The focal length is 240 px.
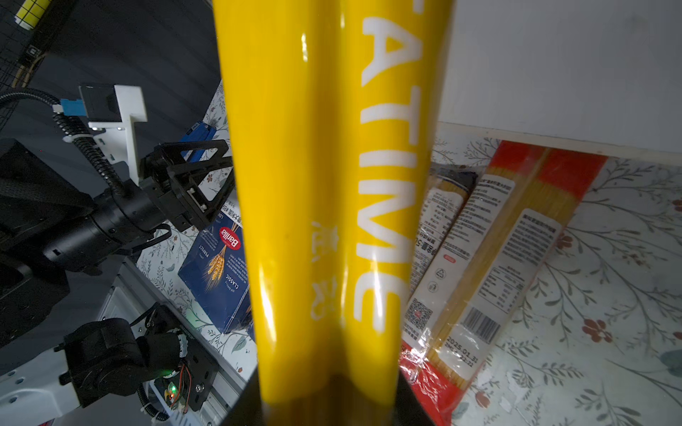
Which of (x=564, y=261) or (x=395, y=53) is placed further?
(x=564, y=261)

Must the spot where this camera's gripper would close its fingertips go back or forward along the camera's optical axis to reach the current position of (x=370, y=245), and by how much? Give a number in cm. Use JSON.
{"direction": "back", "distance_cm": 3.6}

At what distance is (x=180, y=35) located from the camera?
0.563m

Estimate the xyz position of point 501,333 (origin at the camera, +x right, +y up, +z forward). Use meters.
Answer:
(0.172, -0.117, 0.236)

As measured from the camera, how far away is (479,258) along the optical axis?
238 mm

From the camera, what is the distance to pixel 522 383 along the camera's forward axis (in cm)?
22.0

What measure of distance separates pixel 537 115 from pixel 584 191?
82 millimetres

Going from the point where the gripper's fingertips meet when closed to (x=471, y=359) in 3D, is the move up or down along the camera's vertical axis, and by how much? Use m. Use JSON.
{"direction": "down", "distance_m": 0.082}

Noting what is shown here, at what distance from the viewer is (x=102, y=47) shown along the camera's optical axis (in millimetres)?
466

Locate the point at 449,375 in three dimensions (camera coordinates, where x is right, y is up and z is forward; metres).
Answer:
(0.115, -0.148, 0.225)

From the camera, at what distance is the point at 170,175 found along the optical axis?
22.6 centimetres

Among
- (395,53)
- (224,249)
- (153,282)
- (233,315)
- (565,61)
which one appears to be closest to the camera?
(395,53)

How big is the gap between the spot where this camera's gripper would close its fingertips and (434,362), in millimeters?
195

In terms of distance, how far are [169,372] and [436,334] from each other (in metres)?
0.421

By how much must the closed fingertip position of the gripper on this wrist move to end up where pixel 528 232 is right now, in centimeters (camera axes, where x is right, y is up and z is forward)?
(19.1, 2.8, 13.2)

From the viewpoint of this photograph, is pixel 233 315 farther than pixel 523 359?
Yes

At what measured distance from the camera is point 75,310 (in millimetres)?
550

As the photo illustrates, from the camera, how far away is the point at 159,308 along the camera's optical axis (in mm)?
469

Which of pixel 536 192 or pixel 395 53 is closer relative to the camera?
pixel 395 53

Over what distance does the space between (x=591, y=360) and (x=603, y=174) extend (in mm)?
162

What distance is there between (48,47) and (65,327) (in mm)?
558

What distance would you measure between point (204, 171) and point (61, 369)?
0.291 meters

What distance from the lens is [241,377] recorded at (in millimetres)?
68

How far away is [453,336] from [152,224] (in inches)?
13.37

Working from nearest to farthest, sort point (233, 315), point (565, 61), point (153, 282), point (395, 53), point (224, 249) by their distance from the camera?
point (395, 53)
point (565, 61)
point (233, 315)
point (224, 249)
point (153, 282)

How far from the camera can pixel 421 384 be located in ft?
0.225

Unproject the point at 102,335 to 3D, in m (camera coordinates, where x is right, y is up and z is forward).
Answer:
(-0.307, -0.163, 0.324)
